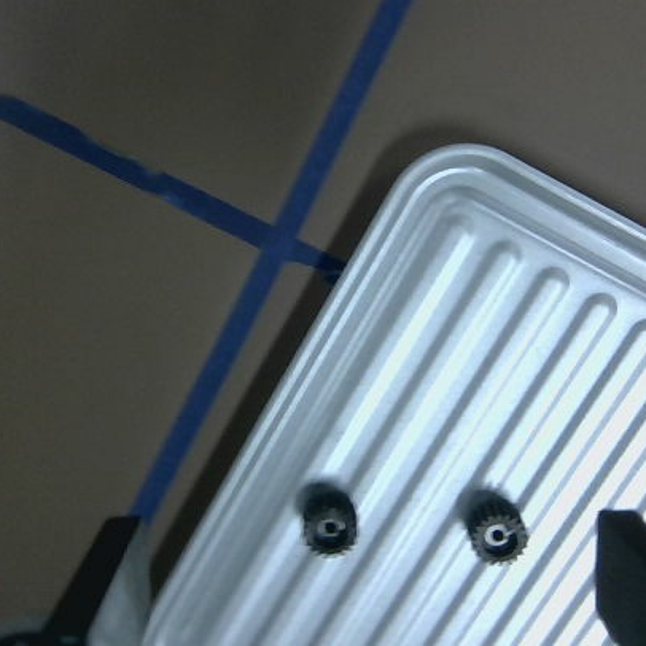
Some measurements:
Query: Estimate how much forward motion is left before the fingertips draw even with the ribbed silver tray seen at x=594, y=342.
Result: roughly 11.9 cm
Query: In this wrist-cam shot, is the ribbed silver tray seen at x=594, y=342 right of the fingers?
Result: yes
